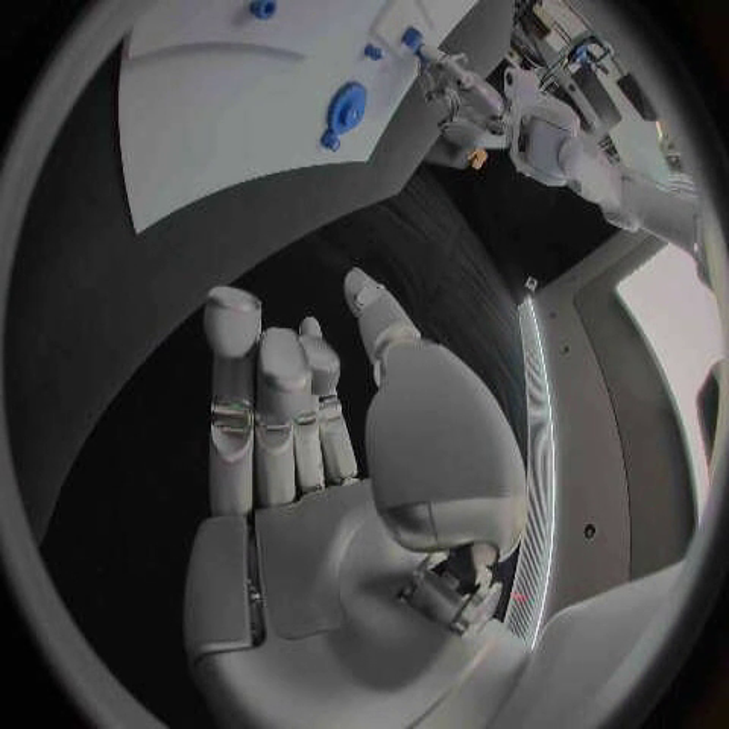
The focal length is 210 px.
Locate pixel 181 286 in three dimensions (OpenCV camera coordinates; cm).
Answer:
(-20.9, -7.3, 18.1)

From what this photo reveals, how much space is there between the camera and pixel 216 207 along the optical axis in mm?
157

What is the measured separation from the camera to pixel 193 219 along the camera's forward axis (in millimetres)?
141

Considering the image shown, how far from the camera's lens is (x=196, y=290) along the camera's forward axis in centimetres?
21.4

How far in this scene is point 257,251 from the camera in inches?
11.28

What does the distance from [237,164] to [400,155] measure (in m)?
0.48

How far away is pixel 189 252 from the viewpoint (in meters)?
0.16

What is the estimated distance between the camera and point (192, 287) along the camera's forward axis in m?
0.20

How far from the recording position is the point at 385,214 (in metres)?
1.38

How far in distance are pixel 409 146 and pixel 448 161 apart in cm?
110.6

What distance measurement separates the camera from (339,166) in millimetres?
288

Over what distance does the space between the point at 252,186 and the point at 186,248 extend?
0.09m

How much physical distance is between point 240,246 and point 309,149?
0.460 ft

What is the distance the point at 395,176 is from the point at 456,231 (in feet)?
6.29

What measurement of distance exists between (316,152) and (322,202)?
136 millimetres

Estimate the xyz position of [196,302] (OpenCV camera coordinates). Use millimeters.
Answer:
(-226, -68, 227)

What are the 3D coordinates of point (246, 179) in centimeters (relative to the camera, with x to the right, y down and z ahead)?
(-11.8, -15.6, 16.3)

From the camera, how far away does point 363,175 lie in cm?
38.6
